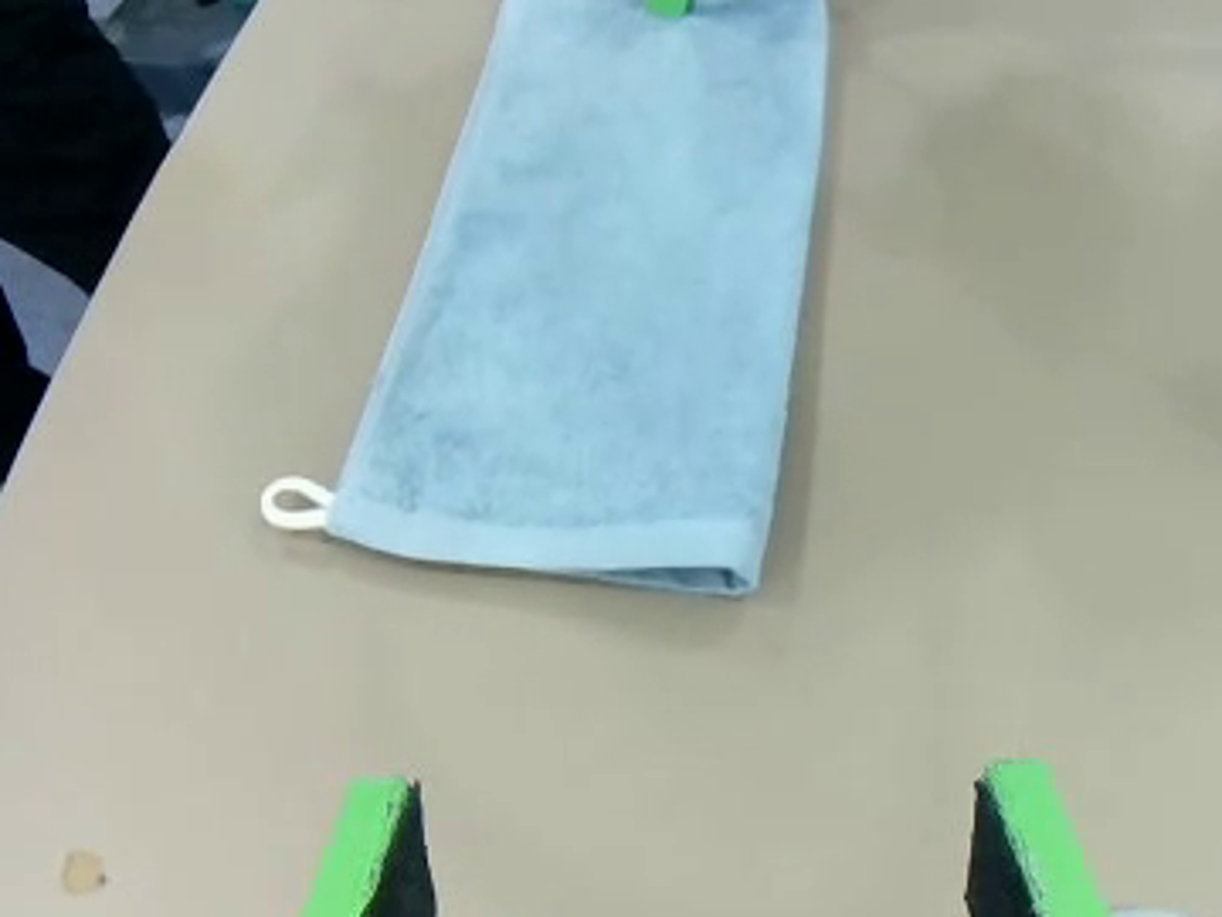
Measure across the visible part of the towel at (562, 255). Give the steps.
Actual size ≈ 16.6 cm
Edge pixels: (428, 237), (802, 287)
Size in the image = √((802 - 428)² + (287 - 237)²) = 377 px
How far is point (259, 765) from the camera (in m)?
0.410
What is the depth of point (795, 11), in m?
0.596
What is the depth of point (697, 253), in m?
0.520
